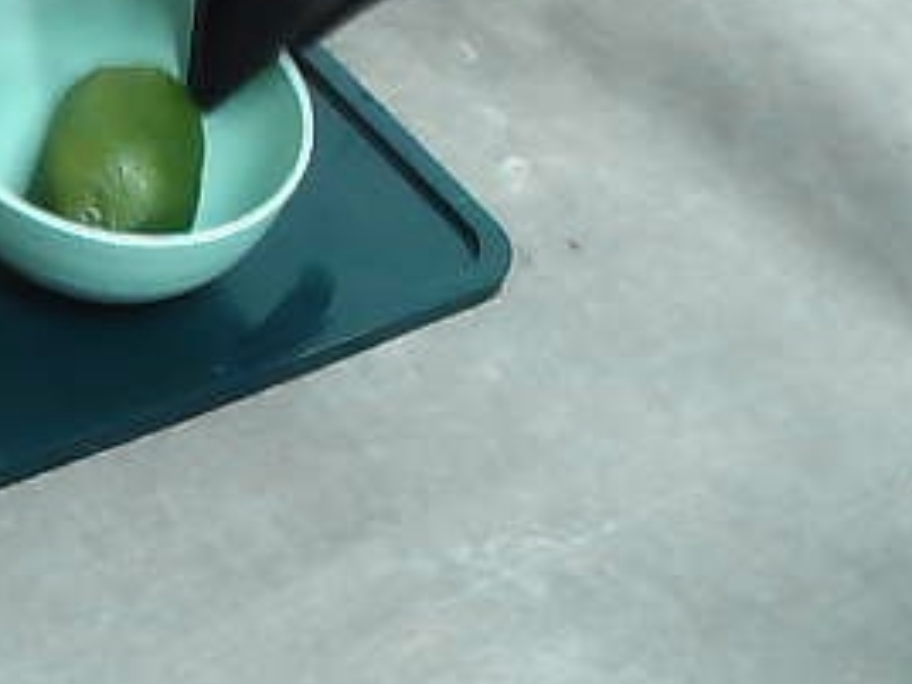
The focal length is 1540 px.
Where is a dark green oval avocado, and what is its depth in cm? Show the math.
Position in the image: (127, 151)
Edges: (50, 128), (202, 166)
Span in pixels = sqrt((202 - 50)**2 + (166 - 128)**2) = 157 px
Physical span ~ 4.8 cm
Distance = focal length * physical span / span in pixels = 1540 * 4.8 / 157 = 47.1 cm
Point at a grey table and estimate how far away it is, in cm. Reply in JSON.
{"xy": [512, 661], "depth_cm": 44.6}
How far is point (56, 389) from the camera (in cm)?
46.8
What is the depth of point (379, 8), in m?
0.646
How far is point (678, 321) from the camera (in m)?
0.562
